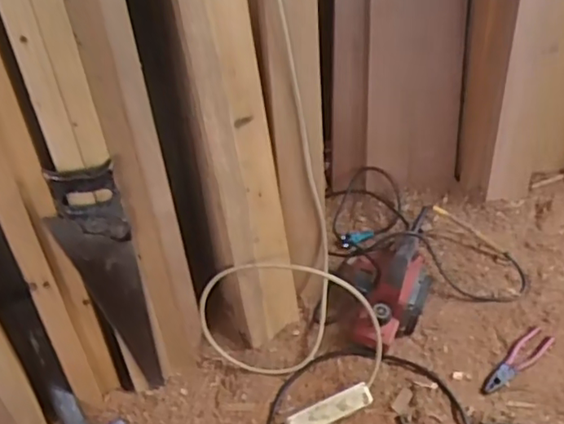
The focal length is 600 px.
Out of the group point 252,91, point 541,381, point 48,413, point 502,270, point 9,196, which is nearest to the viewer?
point 9,196

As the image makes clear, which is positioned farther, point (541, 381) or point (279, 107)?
point (541, 381)

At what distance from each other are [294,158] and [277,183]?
54mm

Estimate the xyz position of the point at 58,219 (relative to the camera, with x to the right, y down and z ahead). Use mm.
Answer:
(-310, 11, 835)

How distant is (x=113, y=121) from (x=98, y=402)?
53.9 cm

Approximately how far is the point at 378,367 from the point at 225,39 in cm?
67.8

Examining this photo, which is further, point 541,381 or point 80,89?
point 541,381

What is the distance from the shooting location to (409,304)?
1.165 metres

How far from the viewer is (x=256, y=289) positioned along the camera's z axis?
1107 mm

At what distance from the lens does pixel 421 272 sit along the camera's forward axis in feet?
4.183

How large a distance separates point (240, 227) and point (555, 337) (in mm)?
709

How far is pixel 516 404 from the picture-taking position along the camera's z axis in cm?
115.0

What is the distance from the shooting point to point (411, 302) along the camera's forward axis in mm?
1176

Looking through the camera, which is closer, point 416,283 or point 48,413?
point 48,413

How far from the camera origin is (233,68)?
0.900m

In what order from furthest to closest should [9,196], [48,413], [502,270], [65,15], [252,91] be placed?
[502,270]
[48,413]
[252,91]
[9,196]
[65,15]

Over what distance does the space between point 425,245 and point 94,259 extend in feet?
2.444

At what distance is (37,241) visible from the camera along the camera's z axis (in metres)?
0.857

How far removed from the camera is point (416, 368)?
3.856 ft

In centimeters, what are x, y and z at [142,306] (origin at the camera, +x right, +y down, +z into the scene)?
(-23.2, 15.6, 99.9)

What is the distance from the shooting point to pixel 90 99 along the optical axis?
776 mm

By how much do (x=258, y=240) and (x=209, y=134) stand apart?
0.728 feet

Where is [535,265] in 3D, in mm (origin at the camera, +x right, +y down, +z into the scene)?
(568, 119, 1347)
